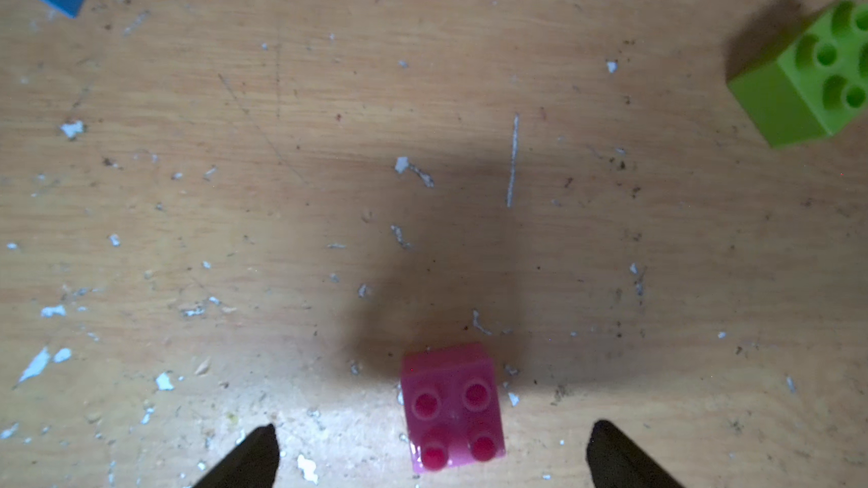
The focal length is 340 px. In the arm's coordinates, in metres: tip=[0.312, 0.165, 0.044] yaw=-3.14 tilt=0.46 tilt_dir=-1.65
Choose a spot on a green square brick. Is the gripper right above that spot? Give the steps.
Green square brick: pixel (818, 77)
Going straight down, the gripper lands at: (423, 420)
Error right in the image: about 0.131 m
Error up in the image: about 0.104 m
Image right, in the arm's axes = (cos(yaw), sin(yaw)) = (cos(-3.14), sin(-3.14)) = (-1.000, -0.002)
Image up, in the arm's axes = (-sin(yaw), cos(yaw)) = (0.002, -1.000)
Move = error right * image right + error up * image up = 0.131 * (-1.000, -0.002) + 0.104 * (0.002, -1.000) = (-0.131, -0.104) m
Goal = tip + move = (0.312, 0.165) + (-0.131, -0.104) = (0.181, 0.061) m
Length of the move = sqrt((-0.131)^2 + (-0.104)^2) = 0.167 m
Lined up (within 0.02 m)? 0.167 >= 0.02, so no
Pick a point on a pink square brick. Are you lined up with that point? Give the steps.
Pink square brick: pixel (453, 410)
Going straight down, the gripper lands at: (423, 420)
Error right in the image: about 0.010 m
Error up in the image: about 0.001 m
Image right, in the arm's axes = (cos(yaw), sin(yaw)) = (cos(-3.14), sin(-3.14)) = (-1.000, -0.002)
Image up, in the arm's axes = (-sin(yaw), cos(yaw)) = (0.002, -1.000)
Move = error right * image right + error up * image up = 0.010 * (-1.000, -0.002) + 0.001 * (0.002, -1.000) = (-0.010, -0.001) m
Goal = tip + move = (0.312, 0.165) + (-0.010, -0.001) = (0.302, 0.164) m
Length of the move = sqrt((-0.010)^2 + (-0.001)^2) = 0.010 m
Lined up (within 0.02 m)? 0.010 < 0.02, so yes
